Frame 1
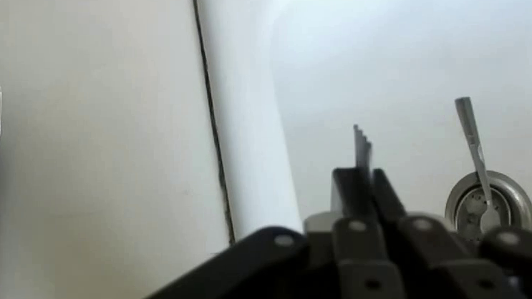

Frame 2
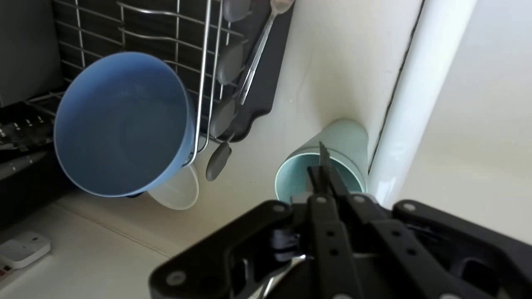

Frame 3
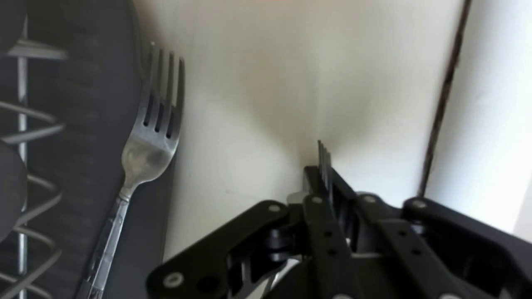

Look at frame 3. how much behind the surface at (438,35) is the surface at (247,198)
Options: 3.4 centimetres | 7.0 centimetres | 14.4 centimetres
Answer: 3.4 centimetres
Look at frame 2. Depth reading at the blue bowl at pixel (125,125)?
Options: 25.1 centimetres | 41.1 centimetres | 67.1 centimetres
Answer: 41.1 centimetres
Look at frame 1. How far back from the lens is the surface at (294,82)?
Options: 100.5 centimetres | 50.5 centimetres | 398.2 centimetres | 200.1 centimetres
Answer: 50.5 centimetres
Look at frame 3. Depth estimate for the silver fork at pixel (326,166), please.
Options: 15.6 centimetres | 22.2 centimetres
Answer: 15.6 centimetres
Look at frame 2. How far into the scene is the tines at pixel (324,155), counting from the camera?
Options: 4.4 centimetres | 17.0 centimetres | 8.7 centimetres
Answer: 17.0 centimetres
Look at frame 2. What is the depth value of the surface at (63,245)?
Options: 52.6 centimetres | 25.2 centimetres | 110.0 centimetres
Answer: 52.6 centimetres
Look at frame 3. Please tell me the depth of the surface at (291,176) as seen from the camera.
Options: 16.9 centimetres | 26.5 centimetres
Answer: 16.9 centimetres
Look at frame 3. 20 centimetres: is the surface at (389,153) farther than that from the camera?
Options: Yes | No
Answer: No
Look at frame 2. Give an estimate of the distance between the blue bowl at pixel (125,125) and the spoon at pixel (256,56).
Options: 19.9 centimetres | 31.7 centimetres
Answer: 19.9 centimetres
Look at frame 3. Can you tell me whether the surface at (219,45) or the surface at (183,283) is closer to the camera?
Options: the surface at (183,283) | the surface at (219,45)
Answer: the surface at (183,283)
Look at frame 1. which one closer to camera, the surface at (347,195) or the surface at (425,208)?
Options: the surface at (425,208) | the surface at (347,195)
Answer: the surface at (347,195)
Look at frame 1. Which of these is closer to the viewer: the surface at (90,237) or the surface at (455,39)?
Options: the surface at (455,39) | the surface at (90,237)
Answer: the surface at (90,237)
